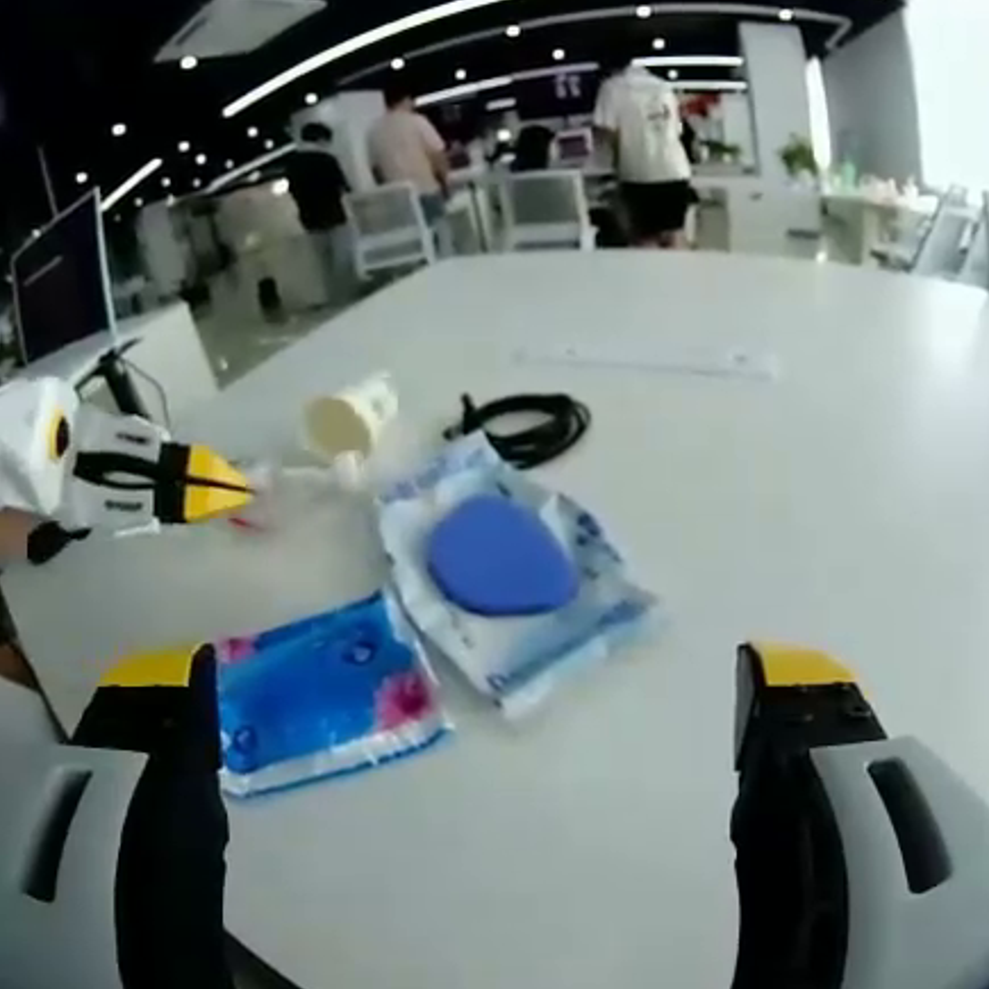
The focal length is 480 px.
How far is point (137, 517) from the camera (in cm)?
22.7
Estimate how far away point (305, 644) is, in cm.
24.5
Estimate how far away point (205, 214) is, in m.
4.18
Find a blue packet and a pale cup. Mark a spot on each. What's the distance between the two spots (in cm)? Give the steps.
Blue packet: at (317, 690), depth ≈ 22.1 cm
Pale cup: at (346, 414), depth ≈ 39.4 cm
Gap across the image ≈ 15.5 cm
Depth gap = 39.4 - 22.1 = 17.3 cm
Distance = √(gap across the image² + depth gap²) = √(15.5² + 17.3²) = 23.2 cm
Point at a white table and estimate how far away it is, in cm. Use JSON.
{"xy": [828, 474], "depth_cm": 29.2}
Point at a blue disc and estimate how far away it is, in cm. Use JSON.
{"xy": [499, 564], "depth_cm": 28.0}
